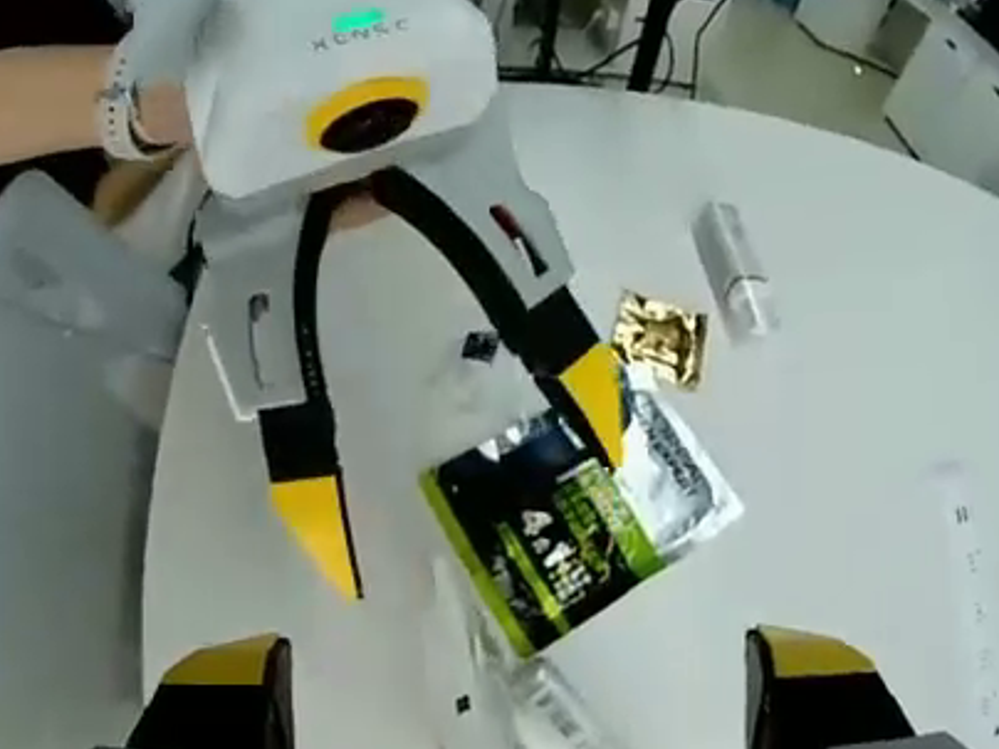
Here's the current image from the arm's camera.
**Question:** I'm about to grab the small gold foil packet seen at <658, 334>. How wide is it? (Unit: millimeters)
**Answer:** Around 63mm, I'd say.

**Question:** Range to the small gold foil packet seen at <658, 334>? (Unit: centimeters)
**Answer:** Somewhere near 34.9cm.

